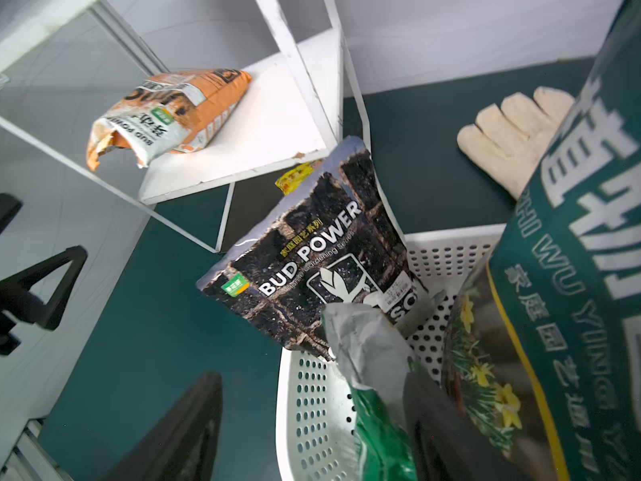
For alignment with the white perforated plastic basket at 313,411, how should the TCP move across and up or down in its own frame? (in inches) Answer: The in-plane displacement from the gripper axis to the white perforated plastic basket at 313,411 amounts to 0.3 inches right and 8.3 inches down.
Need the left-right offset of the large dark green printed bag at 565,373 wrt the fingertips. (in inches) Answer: Roughly 4.3 inches right for the large dark green printed bag at 565,373.
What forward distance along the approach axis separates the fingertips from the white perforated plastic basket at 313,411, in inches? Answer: Something like 4.9 inches.
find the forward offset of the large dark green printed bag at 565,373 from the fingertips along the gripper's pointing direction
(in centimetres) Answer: 1.6 centimetres along the approach axis.
